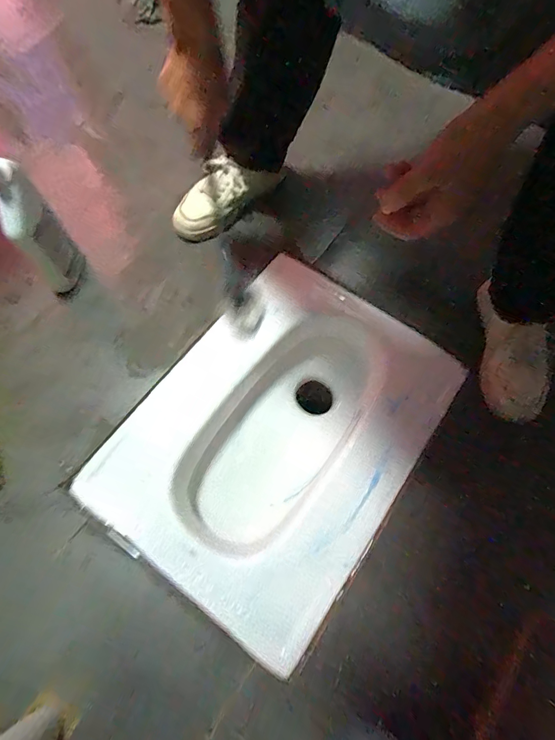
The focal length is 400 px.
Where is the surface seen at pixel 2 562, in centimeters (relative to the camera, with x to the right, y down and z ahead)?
(-36.6, 25.5, 53.2)

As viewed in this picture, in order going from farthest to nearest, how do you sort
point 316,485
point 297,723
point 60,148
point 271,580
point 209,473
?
point 60,148 → point 209,473 → point 316,485 → point 271,580 → point 297,723

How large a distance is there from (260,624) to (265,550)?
0.089 metres

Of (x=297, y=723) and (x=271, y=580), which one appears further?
(x=271, y=580)

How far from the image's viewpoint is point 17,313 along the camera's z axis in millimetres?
671

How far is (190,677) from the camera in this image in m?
0.497

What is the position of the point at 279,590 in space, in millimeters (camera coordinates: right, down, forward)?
(3, 302, 549)

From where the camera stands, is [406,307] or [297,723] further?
[406,307]

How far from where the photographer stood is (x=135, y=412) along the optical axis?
630 millimetres

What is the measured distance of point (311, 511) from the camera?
59.1 cm

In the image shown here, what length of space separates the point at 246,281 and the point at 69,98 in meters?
0.650

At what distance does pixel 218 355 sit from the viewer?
2.190ft

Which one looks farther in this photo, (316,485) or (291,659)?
(316,485)

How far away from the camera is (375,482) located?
594mm

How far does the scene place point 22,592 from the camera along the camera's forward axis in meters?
0.517

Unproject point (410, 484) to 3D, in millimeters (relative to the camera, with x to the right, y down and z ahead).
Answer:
(197, 169, 593)

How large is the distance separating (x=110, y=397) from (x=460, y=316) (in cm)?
58.8

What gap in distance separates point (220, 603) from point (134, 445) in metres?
0.257

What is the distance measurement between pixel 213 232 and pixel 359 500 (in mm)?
511

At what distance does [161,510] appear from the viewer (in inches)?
23.04

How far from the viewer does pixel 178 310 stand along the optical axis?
0.681 meters

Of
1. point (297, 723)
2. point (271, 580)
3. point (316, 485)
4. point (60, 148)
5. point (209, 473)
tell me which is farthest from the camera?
point (60, 148)

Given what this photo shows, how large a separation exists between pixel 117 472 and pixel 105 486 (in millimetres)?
25
